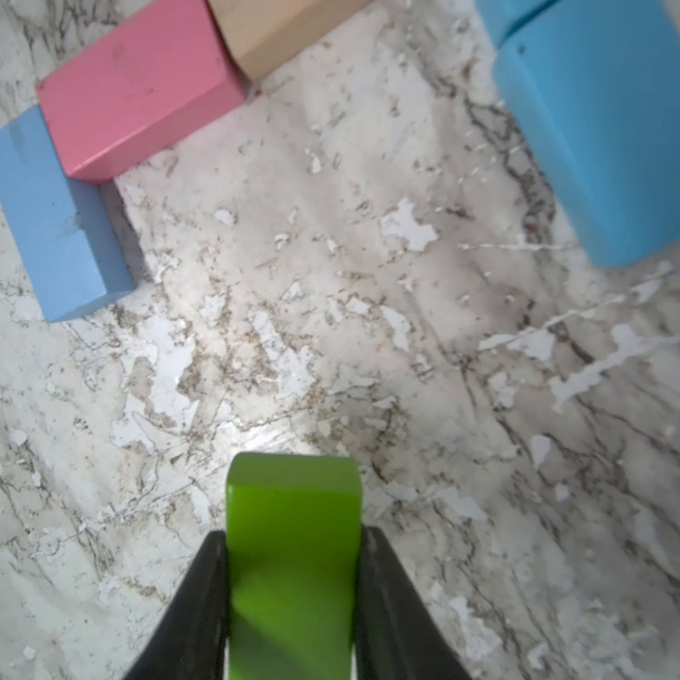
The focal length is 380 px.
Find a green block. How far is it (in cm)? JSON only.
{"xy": [294, 497], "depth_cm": 8.1}
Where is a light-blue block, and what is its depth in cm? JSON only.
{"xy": [56, 216], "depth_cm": 12.6}
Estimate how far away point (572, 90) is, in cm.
8.8
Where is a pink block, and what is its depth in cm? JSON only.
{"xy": [154, 81], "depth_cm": 11.1}
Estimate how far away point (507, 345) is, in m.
0.111
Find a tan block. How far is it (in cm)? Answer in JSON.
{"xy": [267, 29], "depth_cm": 10.2}
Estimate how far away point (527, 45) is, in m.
0.089
